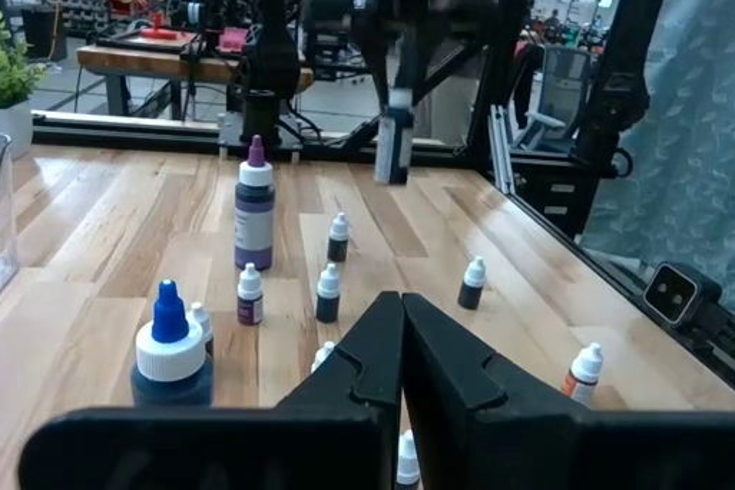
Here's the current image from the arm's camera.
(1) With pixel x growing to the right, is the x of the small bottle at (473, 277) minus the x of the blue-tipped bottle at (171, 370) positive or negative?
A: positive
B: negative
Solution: A: positive
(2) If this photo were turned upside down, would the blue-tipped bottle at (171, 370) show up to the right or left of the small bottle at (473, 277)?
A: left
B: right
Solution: B: right
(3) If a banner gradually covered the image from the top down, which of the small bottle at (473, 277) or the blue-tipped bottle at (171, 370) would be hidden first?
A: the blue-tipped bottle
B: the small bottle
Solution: B: the small bottle
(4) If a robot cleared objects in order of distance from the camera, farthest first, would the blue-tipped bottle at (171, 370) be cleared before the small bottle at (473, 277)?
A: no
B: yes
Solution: A: no
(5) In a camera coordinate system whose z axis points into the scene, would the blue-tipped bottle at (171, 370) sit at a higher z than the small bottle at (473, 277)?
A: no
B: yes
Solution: A: no
